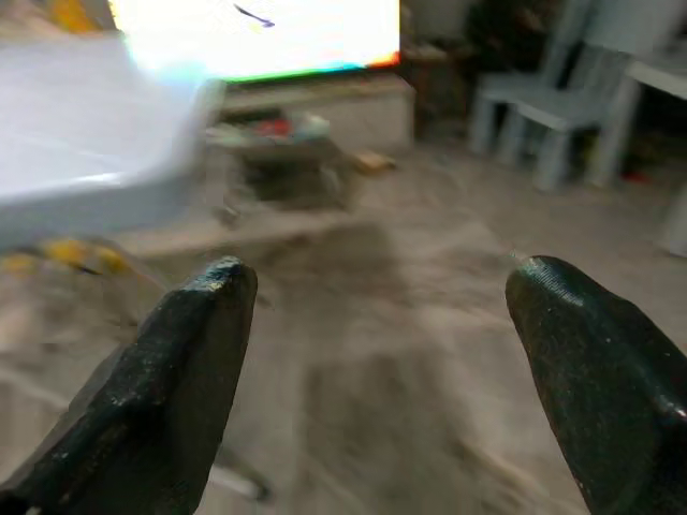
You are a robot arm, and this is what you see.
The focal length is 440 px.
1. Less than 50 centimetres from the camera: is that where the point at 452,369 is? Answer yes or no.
No
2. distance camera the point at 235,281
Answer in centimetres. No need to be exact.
I'd say 9 centimetres.
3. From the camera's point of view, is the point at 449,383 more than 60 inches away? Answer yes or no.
No
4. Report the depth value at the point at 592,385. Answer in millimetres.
About 70 millimetres.
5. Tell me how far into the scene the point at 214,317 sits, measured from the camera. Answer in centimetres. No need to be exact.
7 centimetres.
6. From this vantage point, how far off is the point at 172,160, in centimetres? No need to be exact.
Depth: 31 centimetres.
